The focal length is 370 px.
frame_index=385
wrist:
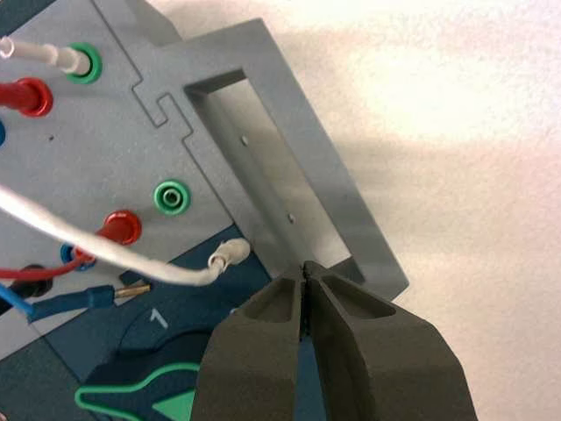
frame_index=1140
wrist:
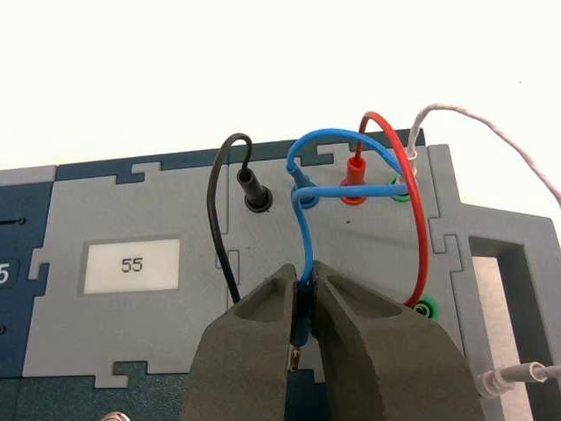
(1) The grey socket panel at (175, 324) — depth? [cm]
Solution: 17.3 centimetres
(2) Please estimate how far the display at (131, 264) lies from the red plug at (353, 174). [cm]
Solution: 11.7 centimetres
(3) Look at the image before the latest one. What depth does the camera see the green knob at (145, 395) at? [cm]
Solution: 14.4 centimetres
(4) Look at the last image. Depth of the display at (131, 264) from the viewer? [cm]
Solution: 18.6 centimetres
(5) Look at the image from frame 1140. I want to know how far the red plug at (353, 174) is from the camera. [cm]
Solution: 15.6 centimetres
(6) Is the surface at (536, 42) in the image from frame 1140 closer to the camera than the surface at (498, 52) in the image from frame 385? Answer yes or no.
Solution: No
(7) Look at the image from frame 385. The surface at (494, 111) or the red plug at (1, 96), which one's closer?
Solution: The red plug at (1, 96)
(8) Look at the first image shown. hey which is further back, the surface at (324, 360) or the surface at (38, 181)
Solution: The surface at (38, 181)
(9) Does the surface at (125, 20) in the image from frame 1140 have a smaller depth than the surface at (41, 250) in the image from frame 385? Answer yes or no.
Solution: No
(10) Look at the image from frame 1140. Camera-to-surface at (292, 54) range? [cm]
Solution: 31.7 centimetres
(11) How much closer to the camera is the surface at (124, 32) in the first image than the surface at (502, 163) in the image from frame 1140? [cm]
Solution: 13.4 centimetres
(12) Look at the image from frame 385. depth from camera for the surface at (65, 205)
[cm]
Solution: 14.4 centimetres
